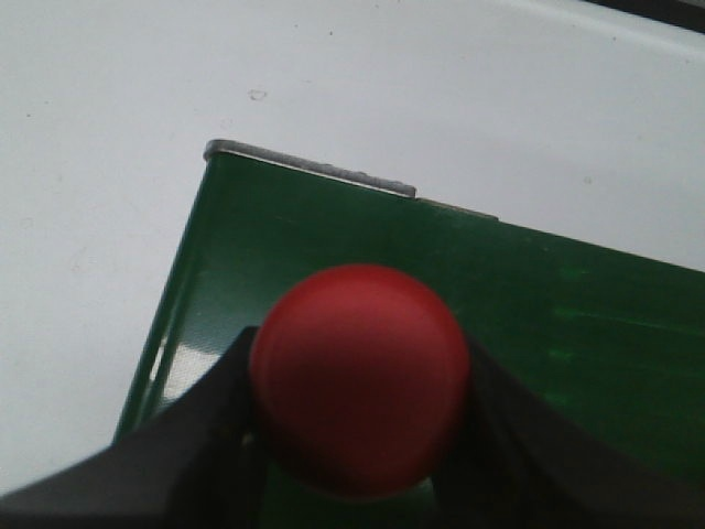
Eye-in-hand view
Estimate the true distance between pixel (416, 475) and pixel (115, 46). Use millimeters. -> About 279 millimeters apart.
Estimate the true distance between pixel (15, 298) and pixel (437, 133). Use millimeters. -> About 220 millimeters apart.
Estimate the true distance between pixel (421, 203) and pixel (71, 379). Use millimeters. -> About 170 millimeters apart.
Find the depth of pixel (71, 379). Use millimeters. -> Roughly 238 millimeters.
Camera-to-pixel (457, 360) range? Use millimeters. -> Estimated at 99 millimeters.
